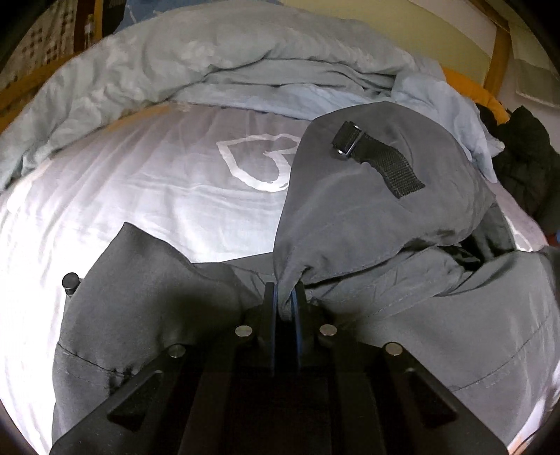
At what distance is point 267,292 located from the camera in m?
0.103

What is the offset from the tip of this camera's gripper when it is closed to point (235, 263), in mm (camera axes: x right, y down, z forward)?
(-28, -15, 9)

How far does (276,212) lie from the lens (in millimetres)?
181

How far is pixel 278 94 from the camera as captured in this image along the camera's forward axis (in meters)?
0.347

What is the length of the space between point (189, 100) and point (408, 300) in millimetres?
454

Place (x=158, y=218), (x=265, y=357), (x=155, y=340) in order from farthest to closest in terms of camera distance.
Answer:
(x=158, y=218) → (x=155, y=340) → (x=265, y=357)

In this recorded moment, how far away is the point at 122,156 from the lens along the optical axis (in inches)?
8.03

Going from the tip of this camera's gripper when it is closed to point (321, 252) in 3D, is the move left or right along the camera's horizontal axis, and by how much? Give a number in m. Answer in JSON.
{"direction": "right", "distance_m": 0.024}

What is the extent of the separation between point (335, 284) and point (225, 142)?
217 millimetres

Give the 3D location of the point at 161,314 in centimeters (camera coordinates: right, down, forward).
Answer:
(-6.1, 4.2, 9.4)

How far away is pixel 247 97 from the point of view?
33.3 centimetres

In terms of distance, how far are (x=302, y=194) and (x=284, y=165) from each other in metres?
0.101

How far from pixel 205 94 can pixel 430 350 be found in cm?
47.4

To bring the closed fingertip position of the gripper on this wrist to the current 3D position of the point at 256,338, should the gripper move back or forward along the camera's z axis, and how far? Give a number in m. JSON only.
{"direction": "back", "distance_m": 0.058}

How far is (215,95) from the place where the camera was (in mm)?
332

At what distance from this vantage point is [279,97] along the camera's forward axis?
13.47 inches

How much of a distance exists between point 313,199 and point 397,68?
0.593m

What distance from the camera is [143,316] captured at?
0.089 meters

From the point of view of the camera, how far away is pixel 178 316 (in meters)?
0.097

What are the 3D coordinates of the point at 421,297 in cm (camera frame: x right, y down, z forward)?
(8.8, 3.9, 10.7)

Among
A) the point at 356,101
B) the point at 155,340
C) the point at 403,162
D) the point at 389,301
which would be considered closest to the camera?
the point at 155,340

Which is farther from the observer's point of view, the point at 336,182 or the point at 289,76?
the point at 289,76

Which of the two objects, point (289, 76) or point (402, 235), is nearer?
point (402, 235)

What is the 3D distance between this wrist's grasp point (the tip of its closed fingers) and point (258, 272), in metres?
0.017

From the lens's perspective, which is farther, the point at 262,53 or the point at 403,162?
the point at 262,53

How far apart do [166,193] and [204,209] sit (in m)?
0.044

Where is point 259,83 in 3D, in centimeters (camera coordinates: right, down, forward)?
(-3.8, -30.3, 35.7)
